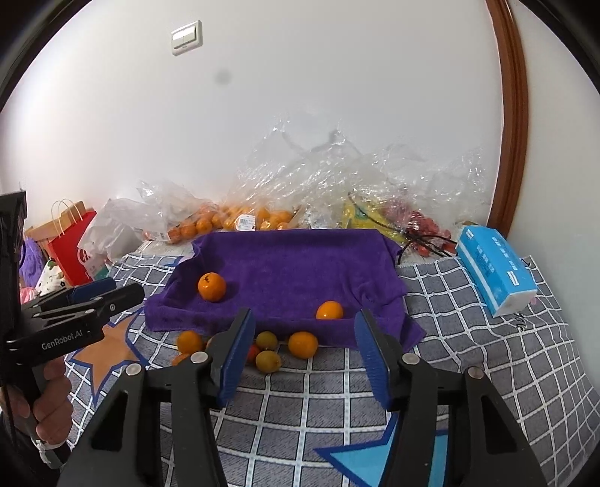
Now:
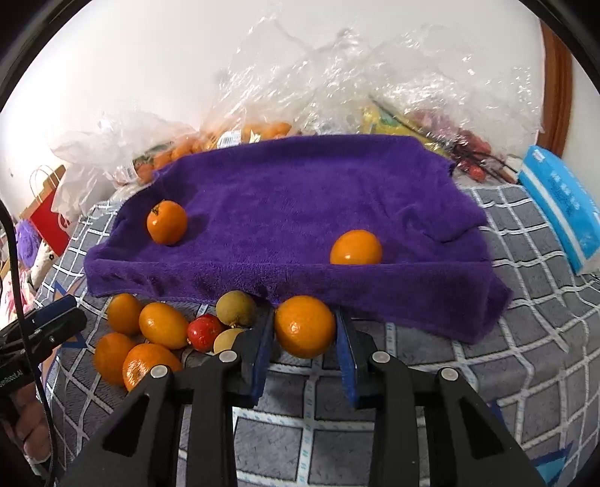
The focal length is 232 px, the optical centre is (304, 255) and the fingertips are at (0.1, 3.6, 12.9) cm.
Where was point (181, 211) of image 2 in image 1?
[222, 281]
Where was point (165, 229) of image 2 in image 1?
[214, 292]
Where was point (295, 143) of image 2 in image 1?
[295, 234]
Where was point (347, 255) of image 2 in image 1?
[324, 314]
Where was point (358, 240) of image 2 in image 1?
[330, 307]
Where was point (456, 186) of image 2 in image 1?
[399, 268]
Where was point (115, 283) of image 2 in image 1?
[174, 323]
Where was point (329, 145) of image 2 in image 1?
[318, 236]
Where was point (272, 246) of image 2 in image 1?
[282, 307]
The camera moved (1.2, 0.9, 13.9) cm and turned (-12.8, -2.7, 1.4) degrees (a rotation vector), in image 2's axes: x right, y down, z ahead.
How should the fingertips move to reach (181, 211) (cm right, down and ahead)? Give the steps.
Same point in image 1: (222, 281)
Lens distortion: too large to triangulate
Depth ≈ 19.9 cm
Right of the camera ≈ -12.0 cm
Down from the camera ≈ -4.2 cm
Offset = (right, down, depth) - fingertips = (-12.0, -4.2, 19.9) - (0.1, 3.6, 12.9) = (-12.1, -7.8, 7.0) cm
Is that point where the fingertips would close? no
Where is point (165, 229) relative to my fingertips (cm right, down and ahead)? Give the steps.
Same point in image 1: (214, 292)
Lens distortion: too large to triangulate
Depth ≈ 18.5 cm
Right of the camera ≈ -12.9 cm
Down from the camera ≈ -2.4 cm
Offset = (right, down, depth) - fingertips = (-12.9, -2.4, 18.5) - (0.1, 3.6, 12.9) = (-13.0, -6.0, 5.6) cm
Is that point where the fingertips would close? no
